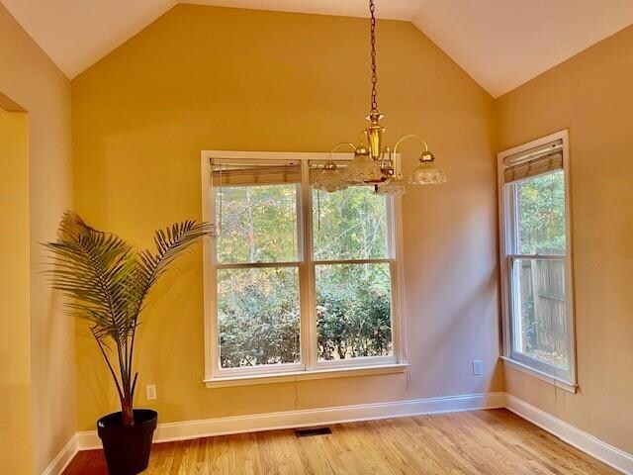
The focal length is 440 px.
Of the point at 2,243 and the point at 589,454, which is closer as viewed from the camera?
the point at 2,243

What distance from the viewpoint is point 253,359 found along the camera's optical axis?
11.5ft

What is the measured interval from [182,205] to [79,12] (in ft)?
4.52

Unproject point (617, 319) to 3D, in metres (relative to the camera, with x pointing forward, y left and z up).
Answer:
(2.72, -1.88, -0.51)

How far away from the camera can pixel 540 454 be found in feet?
9.67

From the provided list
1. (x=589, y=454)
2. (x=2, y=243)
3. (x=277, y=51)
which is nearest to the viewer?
(x=2, y=243)

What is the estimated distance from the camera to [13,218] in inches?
97.7

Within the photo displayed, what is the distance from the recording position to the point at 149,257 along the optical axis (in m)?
3.09

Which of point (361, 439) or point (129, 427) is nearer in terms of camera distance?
point (129, 427)

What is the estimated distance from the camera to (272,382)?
3443mm

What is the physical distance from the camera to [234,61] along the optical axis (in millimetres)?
3443

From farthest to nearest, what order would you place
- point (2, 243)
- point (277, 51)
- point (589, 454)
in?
1. point (277, 51)
2. point (589, 454)
3. point (2, 243)

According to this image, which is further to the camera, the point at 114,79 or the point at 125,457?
the point at 114,79

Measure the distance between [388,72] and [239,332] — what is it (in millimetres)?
2486

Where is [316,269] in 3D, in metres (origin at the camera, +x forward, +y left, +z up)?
(3.59, 0.00, -0.26)

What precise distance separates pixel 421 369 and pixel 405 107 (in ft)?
7.32

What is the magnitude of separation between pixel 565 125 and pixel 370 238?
1650 millimetres

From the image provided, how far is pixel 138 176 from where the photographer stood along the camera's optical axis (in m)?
3.29

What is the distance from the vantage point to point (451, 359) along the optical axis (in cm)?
374

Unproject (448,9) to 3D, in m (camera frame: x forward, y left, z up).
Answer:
(3.34, -1.01, 1.74)

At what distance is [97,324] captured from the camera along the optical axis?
2842 millimetres

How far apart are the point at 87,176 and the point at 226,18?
1624mm

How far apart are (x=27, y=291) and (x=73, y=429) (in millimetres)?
1234
